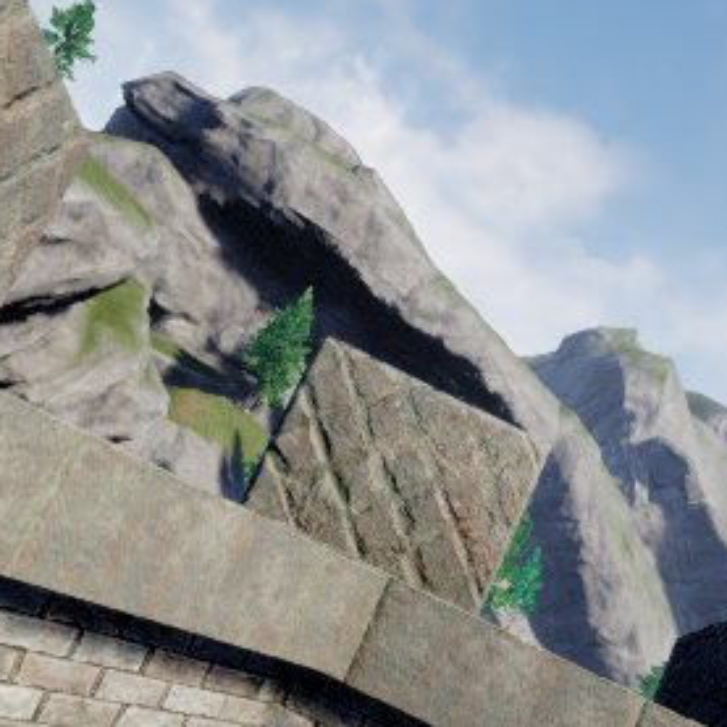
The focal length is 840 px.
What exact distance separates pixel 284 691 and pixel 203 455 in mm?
60861

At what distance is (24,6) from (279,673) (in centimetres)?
297

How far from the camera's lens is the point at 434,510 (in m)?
4.36

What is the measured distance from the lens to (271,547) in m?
3.32

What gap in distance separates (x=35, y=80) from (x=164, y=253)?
76.6 metres

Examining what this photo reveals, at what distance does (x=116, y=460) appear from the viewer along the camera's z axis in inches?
107

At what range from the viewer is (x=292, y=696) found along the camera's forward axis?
12.8ft

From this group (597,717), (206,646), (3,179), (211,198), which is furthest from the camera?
(211,198)

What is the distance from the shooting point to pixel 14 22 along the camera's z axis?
226 centimetres

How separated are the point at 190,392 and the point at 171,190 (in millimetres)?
21165

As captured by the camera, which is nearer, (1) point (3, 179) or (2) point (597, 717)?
(1) point (3, 179)

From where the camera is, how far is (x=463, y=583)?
432 centimetres

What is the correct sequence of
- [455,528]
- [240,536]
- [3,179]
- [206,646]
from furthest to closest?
[455,528], [206,646], [240,536], [3,179]

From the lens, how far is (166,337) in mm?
79265

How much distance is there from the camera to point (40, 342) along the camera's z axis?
46.9m

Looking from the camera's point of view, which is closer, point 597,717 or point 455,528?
point 597,717

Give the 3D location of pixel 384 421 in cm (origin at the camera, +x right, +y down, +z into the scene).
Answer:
(10, 31, 441)

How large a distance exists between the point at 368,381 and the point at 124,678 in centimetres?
193

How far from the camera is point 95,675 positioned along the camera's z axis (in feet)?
10.1

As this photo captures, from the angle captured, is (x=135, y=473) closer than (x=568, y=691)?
Yes

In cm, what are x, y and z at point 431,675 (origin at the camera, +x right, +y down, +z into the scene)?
(31, 146, 387)

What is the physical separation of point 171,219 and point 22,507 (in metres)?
76.6

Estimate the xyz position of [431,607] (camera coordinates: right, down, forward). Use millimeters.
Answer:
(310, 1152, 3920)
